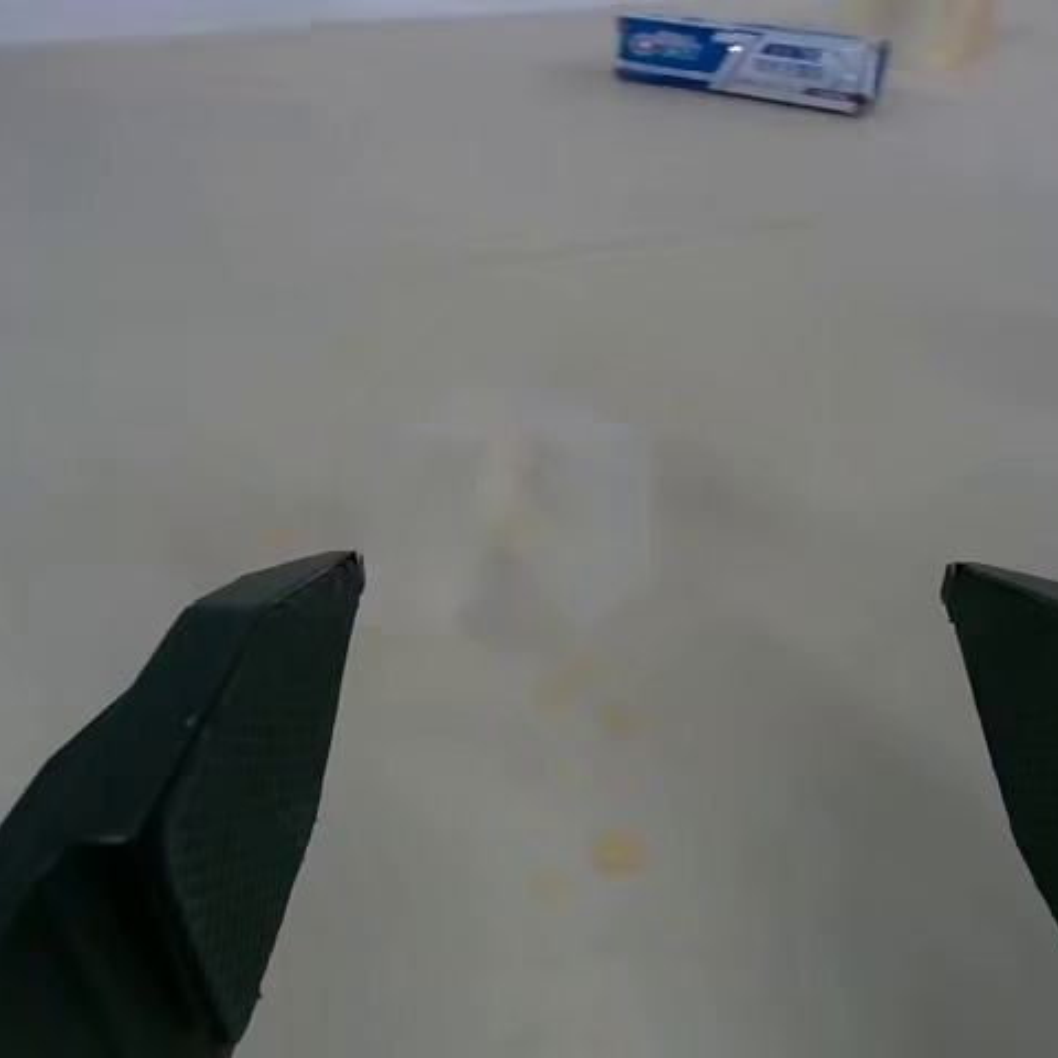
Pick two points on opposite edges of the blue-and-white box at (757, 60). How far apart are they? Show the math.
True span ≈ 13.3 cm
Edge pixels: (617, 39), (883, 80)
Apparent span = sqrt((883 - 617)^2 + (80 - 39)^2) = 269 px
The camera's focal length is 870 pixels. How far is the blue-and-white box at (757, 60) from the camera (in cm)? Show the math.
Depth = focal length * true span / apparent span = 870 * 13.3 / 269 = 43.0 cm
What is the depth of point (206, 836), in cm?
6.3
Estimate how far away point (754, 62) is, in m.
0.419
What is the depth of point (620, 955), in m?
0.112
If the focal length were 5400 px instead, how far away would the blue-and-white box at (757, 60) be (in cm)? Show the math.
Depth = focal length * true span / apparent span = 5400 * 13.3 / 269 = 267.0 cm
